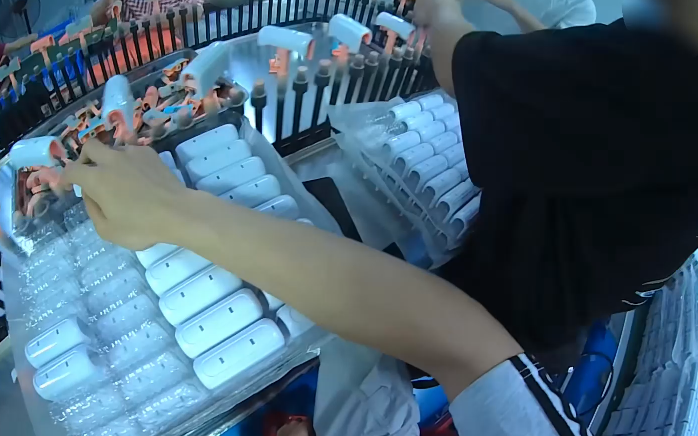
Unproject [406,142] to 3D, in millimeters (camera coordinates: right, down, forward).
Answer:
(96, -127, 493)

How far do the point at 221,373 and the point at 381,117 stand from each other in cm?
47.0

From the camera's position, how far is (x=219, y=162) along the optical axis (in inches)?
11.85

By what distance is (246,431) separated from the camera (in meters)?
0.963

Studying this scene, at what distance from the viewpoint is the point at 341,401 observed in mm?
507

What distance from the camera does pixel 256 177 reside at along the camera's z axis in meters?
0.303

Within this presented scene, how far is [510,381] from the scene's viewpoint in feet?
0.543

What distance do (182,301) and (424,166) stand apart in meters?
0.383

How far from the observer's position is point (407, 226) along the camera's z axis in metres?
0.522

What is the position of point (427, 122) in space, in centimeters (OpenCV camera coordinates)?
(15.0, -18.4, 55.4)

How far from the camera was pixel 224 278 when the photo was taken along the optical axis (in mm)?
236

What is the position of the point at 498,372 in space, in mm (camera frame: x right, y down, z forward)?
(104, 102, 172)

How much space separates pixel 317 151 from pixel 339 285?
0.401 m

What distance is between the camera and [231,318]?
0.218 metres

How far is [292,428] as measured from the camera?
51.3 centimetres
